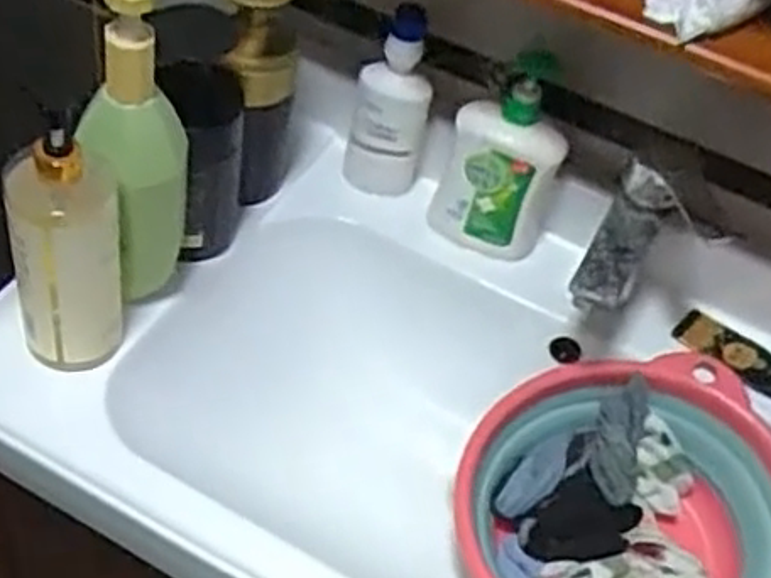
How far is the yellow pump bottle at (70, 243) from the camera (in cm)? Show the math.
Opposite edges: (52, 118), (84, 371)
Actual span ≈ 18.2 cm
Span in the image = sqrt((84 - 52)^2 + (371 - 118)^2) = 255 px
Focal length ≈ 1010 px
Depth = focal length * actual span / span in the image = 1010 * 18.2 / 255 = 72.1 cm
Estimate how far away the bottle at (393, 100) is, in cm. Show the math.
Opposite edges: (410, 3), (376, 195)
Actual span ≈ 17.4 cm
Span in the image = sqrt((410 - 376)^2 + (195 - 3)^2) = 195 px
Depth = focal length * actual span / span in the image = 1010 * 17.4 / 195 = 90.1 cm
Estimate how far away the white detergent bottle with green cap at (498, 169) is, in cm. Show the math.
Opposite edges: (540, 53), (474, 251)
Actual span ≈ 18.1 cm
Span in the image = sqrt((540 - 474)^2 + (251 - 53)^2) = 209 px
Depth = focal length * actual span / span in the image = 1010 * 18.1 / 209 = 87.5 cm
